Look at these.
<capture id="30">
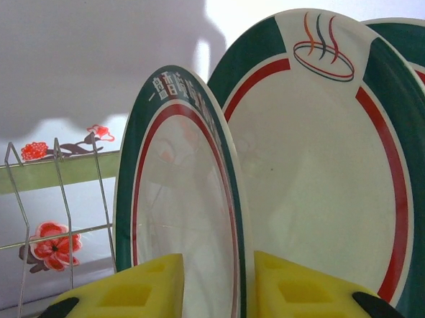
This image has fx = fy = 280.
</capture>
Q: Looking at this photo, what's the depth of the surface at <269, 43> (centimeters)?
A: The surface at <269, 43> lies at roughly 15.4 cm from the camera.
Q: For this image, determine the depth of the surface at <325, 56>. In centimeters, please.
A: The camera sees the surface at <325, 56> at a depth of 12.5 cm.
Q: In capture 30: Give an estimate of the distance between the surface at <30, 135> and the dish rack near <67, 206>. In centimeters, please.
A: The straight-line distance between the surface at <30, 135> and the dish rack near <67, 206> is 11.3 cm.
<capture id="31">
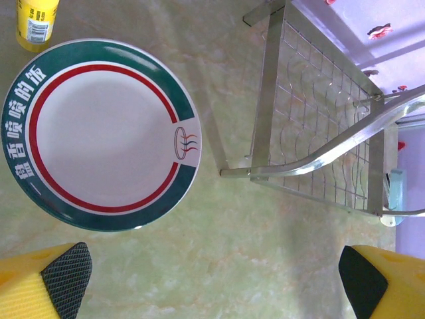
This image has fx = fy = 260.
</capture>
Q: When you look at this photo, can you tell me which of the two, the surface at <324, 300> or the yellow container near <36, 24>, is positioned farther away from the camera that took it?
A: Comparing the surface at <324, 300> with the yellow container near <36, 24>, the object at greater depth is the surface at <324, 300>.
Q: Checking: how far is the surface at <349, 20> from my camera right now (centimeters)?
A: Relative to the camera, the surface at <349, 20> sits at a depth of 52.6 cm.
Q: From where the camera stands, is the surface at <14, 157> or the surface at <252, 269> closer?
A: In this photo, of the surface at <14, 157> and the surface at <252, 269>, the one closer to the camera is the surface at <14, 157>.
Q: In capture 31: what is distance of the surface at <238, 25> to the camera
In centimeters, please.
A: The camera is separated from the surface at <238, 25> by 42.3 cm.
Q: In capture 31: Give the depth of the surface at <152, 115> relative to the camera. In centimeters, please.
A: The distance from the camera to the surface at <152, 115> is 31.4 cm.
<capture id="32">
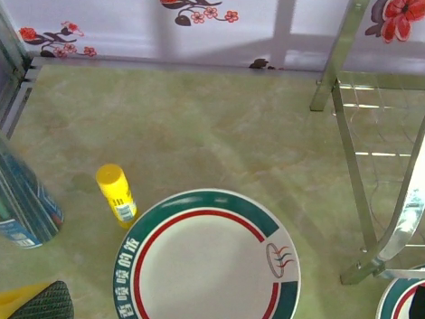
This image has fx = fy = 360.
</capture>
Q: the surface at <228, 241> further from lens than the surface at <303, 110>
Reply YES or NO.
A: NO.
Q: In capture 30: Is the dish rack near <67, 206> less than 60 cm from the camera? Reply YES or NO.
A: YES.
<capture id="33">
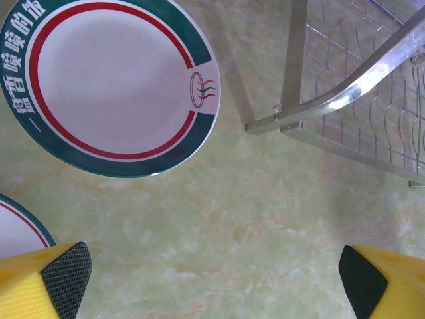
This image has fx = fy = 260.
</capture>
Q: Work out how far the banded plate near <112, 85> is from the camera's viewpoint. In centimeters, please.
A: The distance from the camera to the banded plate near <112, 85> is 25.9 cm.
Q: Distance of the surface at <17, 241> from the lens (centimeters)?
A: The z-distance from the camera to the surface at <17, 241> is 20.6 cm.
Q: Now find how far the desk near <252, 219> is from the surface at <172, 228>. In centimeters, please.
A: Taking depth into account, the surface at <172, 228> and the desk near <252, 219> are 10.3 cm apart.
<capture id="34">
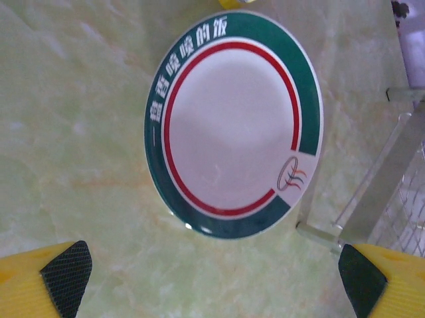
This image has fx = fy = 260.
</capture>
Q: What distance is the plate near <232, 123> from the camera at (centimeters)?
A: Relative to the camera, the plate near <232, 123> sits at a depth of 24.3 cm.
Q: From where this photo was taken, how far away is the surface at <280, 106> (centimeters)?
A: The surface at <280, 106> sits 27.1 cm from the camera.
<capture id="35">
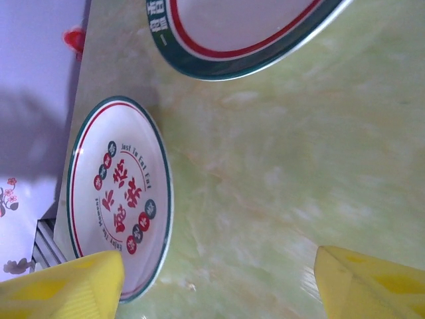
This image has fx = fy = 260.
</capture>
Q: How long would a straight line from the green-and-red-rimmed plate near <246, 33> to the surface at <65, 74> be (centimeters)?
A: The 3D distance between the green-and-red-rimmed plate near <246, 33> and the surface at <65, 74> comes to 37.5 cm.
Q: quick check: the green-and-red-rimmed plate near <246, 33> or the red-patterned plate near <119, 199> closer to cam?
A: Of the green-and-red-rimmed plate near <246, 33> and the red-patterned plate near <119, 199>, the one in front from the camera's view is the green-and-red-rimmed plate.
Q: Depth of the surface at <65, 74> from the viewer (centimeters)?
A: The z-distance from the camera to the surface at <65, 74> is 42.8 cm.
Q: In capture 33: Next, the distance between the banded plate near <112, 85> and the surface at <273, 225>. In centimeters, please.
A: The distance from the banded plate near <112, 85> to the surface at <273, 225> is 25.2 cm.
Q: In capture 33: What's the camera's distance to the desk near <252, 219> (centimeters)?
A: The desk near <252, 219> has a depth from the camera of 32.4 cm.
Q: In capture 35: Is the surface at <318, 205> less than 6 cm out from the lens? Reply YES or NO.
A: NO.
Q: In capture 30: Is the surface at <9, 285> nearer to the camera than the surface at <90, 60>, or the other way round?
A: Of the surface at <90, 60> and the surface at <9, 285>, the one in front from the camera's view is the surface at <90, 60>.
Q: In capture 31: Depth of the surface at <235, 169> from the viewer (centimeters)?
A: Seen from the camera, the surface at <235, 169> lies at a depth of 35.1 cm.
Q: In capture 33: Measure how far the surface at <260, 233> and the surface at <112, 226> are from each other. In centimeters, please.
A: The surface at <260, 233> and the surface at <112, 226> sit about 17.6 cm from each other.
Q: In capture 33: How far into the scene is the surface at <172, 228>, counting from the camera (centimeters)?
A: The depth of the surface at <172, 228> is 27.7 cm.
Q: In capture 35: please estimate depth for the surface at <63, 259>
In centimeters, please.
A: Relative to the camera, the surface at <63, 259> sits at a depth of 38.3 cm.
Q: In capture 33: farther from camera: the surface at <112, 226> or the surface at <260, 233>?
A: Of the pair the surface at <112, 226> and the surface at <260, 233>, the one farther out is the surface at <260, 233>.
